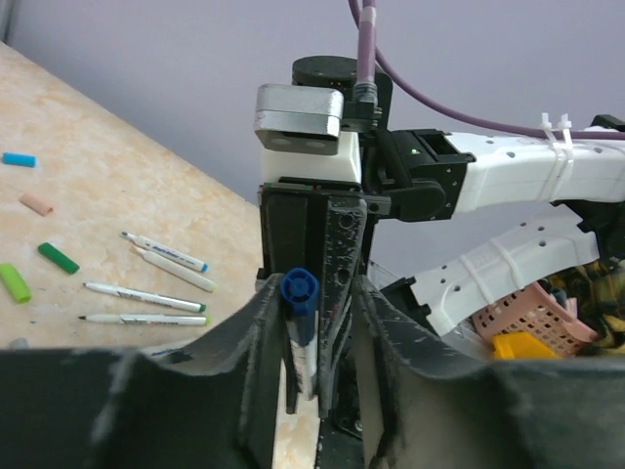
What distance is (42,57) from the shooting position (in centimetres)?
67.1

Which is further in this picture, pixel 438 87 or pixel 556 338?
pixel 556 338

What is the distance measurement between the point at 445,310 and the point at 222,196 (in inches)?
16.47

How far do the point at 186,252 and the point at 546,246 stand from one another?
1.427ft

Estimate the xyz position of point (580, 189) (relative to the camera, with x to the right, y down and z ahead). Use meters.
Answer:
(0.244, -0.043, 0.350)

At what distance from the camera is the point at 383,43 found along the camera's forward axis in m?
0.604

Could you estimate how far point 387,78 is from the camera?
0.863ft

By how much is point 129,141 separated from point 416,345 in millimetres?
661

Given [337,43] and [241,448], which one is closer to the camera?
[241,448]

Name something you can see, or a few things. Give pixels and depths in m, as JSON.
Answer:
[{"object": "pink basket", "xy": [532, 313], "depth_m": 0.738}]

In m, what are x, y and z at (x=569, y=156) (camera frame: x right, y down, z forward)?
(0.221, -0.069, 0.331)

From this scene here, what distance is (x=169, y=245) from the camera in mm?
504

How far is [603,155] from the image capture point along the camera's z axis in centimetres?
33.4

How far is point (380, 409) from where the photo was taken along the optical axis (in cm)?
6.0

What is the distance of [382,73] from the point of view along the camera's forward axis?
10.19 inches

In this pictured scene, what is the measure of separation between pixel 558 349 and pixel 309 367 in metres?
0.764

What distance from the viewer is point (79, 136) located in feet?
1.839

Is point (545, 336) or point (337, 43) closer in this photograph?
point (337, 43)
